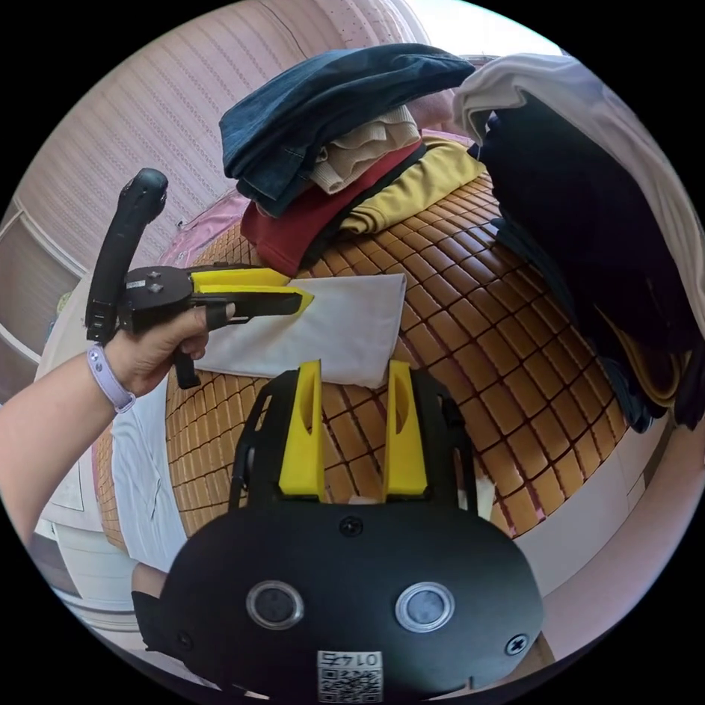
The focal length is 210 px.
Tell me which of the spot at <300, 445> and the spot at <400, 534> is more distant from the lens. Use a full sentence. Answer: Seen from the camera, of the spot at <300, 445> and the spot at <400, 534> the further one is the spot at <300, 445>.
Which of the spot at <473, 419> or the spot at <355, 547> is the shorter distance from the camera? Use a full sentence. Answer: Looking at the spot at <473, 419> and the spot at <355, 547>, what sits nearer the lens is the spot at <355, 547>.
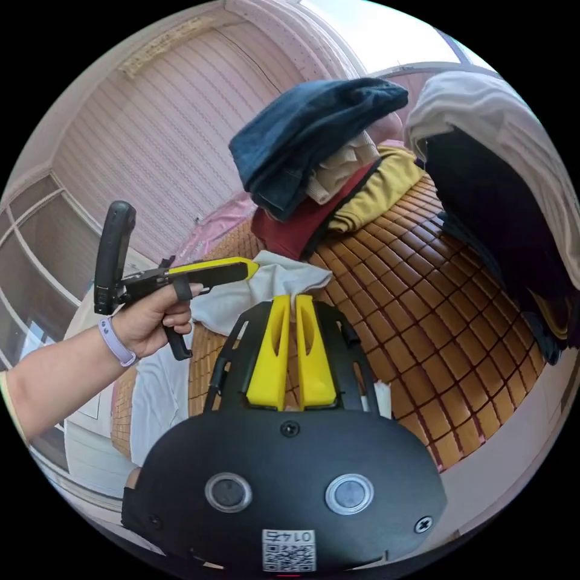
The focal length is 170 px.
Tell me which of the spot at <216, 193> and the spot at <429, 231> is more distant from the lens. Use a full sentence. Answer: Seen from the camera, of the spot at <216, 193> and the spot at <429, 231> the further one is the spot at <216, 193>.
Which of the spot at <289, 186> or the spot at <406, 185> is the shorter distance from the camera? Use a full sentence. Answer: Looking at the spot at <289, 186> and the spot at <406, 185>, what sits nearer the lens is the spot at <289, 186>.
